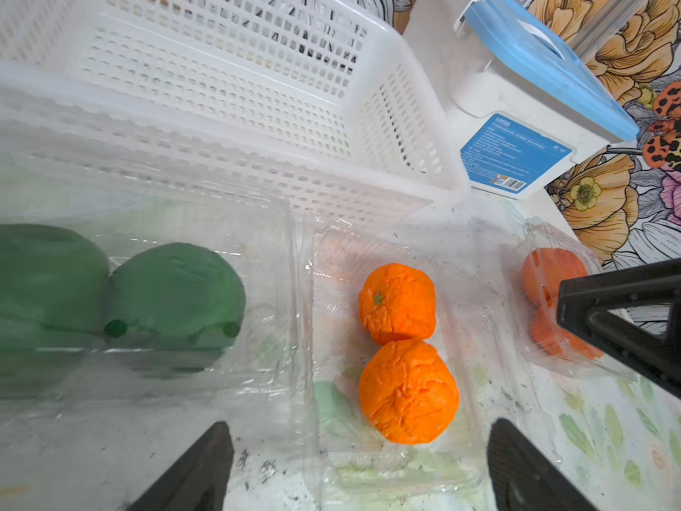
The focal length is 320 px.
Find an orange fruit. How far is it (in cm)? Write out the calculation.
Position in the image: (408, 386)
Edge pixels: (375, 427), (441, 360)
Size in pixels = √((441 − 375)² + (427 − 360)²) = 94 px
Real size ≈ 6.1 cm
Depth = focal length × real size / size in pixels = 320 × 6.1 / 94 = 20.8 cm
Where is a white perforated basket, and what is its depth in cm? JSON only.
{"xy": [296, 82], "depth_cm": 39.2}
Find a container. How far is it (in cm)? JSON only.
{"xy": [532, 114], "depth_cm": 39.3}
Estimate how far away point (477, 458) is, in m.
0.27
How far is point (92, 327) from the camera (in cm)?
13.2
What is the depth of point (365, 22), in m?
0.37
